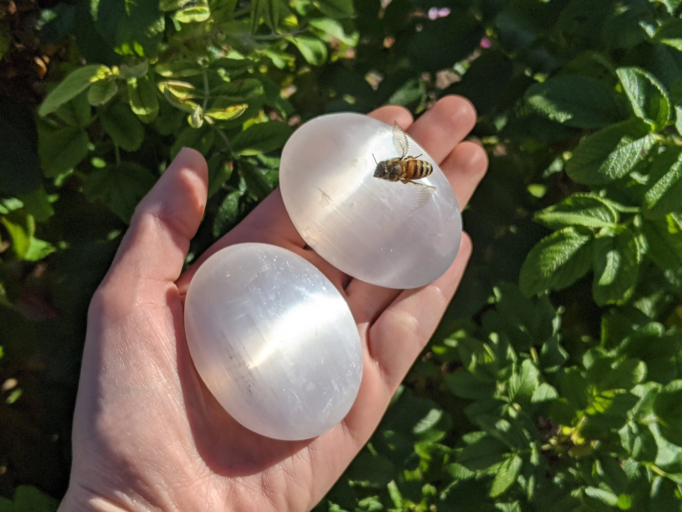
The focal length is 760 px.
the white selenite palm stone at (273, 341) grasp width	52 mm.
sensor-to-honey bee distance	259 mm.
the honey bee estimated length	27 mm.
